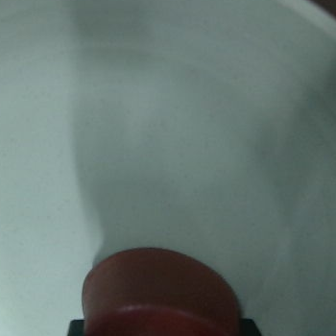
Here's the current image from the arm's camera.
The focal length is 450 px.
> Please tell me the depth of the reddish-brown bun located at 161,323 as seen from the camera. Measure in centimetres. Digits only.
13.1
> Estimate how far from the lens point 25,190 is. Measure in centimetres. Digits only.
15.3
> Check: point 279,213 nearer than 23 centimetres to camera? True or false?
true
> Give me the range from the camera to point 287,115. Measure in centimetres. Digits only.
13.4
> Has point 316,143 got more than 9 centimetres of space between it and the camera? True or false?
true
